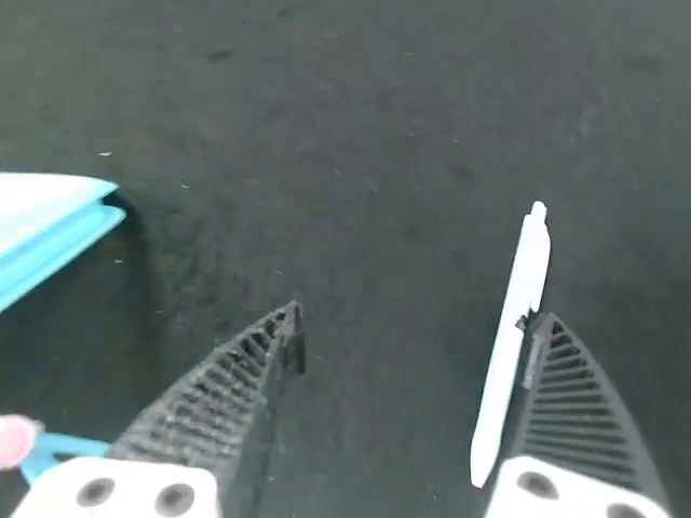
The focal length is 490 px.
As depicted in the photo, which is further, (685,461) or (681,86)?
(681,86)

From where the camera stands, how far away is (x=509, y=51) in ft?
1.014

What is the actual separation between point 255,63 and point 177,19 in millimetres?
67

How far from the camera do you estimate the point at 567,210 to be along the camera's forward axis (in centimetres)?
26.7

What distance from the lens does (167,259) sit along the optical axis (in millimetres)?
264

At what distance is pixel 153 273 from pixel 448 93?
0.661 ft

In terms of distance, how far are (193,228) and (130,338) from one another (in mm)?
66

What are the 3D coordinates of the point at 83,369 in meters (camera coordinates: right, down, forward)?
(-0.126, 0.057, 0.243)

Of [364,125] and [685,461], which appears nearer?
[685,461]

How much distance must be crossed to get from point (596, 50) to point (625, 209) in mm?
112

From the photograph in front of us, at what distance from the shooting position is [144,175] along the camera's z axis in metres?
0.284

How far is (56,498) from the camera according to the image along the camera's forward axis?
0.235 feet

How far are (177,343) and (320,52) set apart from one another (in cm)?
19.9

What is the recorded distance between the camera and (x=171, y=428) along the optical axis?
0.294 feet

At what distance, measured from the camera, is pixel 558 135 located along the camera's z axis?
0.933ft

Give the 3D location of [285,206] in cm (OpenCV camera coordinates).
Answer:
(-3.0, -2.7, 27.3)

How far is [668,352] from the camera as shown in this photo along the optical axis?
9.36 inches

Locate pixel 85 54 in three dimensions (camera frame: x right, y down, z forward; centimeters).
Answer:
(-16.5, -13.0, 31.9)

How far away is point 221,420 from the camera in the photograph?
0.093 metres

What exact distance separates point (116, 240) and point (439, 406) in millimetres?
192
